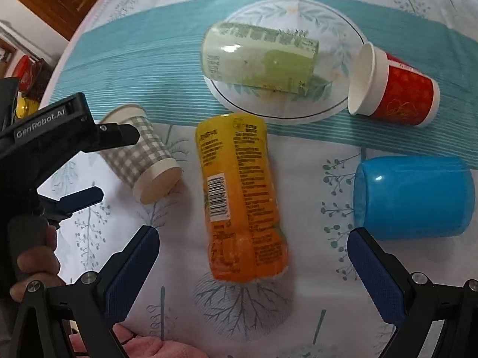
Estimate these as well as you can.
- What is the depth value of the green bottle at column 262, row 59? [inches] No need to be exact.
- 7 in.
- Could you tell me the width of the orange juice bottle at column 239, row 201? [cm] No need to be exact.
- 6 cm.
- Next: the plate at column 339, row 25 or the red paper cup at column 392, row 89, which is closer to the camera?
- The red paper cup.
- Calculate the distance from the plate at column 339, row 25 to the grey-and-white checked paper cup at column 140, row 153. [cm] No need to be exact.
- 28 cm.
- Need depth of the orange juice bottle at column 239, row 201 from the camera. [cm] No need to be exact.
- 16 cm.
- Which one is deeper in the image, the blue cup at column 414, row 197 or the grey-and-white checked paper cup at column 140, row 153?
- The grey-and-white checked paper cup.
